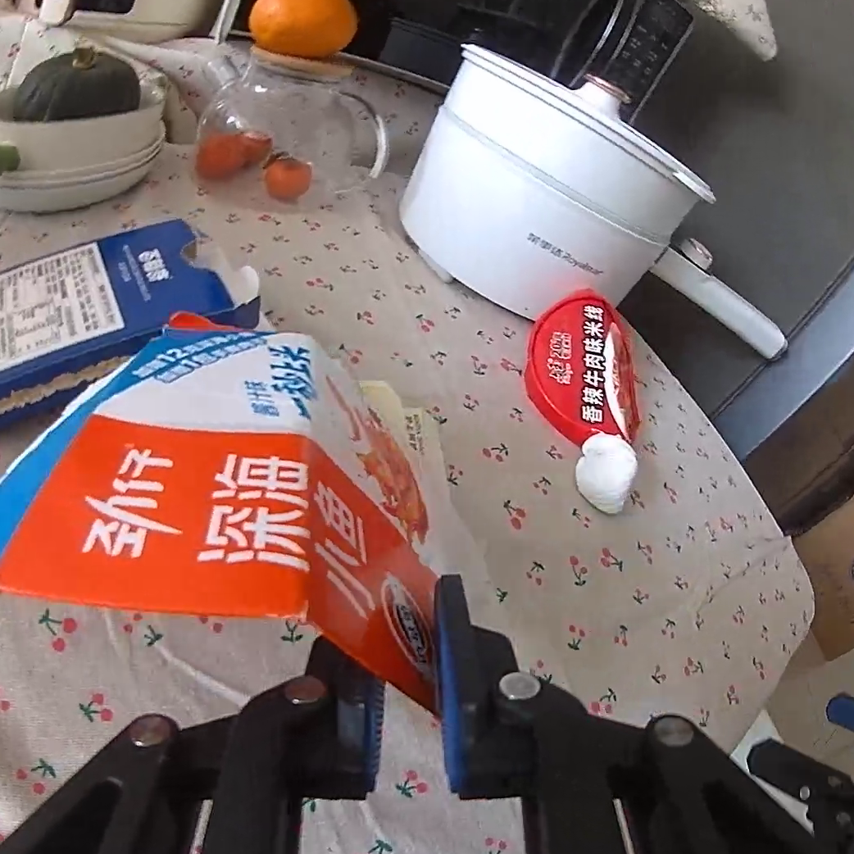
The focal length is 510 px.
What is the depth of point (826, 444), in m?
0.602
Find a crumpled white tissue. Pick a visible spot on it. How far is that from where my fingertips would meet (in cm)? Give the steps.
Where the fingertips would meet: pixel (409, 596), depth ≈ 13.1 cm
Crumpled white tissue: pixel (604, 472), depth ≈ 28.0 cm
Ahead = object depth - fingertip depth = 28.0 - 13.1 = 14.9 cm
Right of the fingertips ≈ 11.4 cm
Down from the fingertips ≈ -3.0 cm
Straight-line distance = sqrt(ahead^2 + right^2 + down^2) = sqrt(14.9^2 + 11.4^2 + (-3.0)^2) = 19.0 cm
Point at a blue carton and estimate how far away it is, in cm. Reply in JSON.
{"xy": [61, 334], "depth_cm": 16.5}
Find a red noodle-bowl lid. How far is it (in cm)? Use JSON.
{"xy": [583, 371], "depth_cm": 32.3}
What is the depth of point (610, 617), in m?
0.244
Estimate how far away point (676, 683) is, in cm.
23.2
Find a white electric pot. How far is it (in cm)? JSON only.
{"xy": [538, 203], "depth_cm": 30.0}
